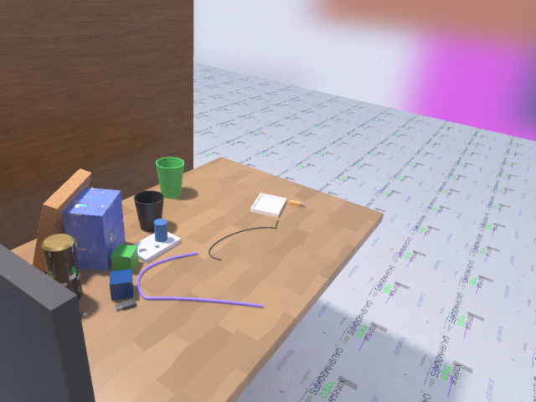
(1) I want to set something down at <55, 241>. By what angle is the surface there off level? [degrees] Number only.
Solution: 0
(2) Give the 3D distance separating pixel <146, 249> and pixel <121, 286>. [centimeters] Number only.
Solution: 15.6
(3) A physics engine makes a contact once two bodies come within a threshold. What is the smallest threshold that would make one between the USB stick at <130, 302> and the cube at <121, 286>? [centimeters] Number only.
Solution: 1.1
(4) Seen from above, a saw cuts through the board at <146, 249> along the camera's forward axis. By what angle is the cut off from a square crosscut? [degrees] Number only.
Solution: 57
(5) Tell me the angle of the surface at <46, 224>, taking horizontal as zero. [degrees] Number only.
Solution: 90
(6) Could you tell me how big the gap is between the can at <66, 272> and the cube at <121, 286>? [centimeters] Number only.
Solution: 5.2
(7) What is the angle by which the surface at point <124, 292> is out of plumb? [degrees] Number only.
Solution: 0
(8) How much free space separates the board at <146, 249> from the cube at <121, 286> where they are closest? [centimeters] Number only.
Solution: 7.3
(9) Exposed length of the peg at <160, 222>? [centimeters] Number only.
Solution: 4.8
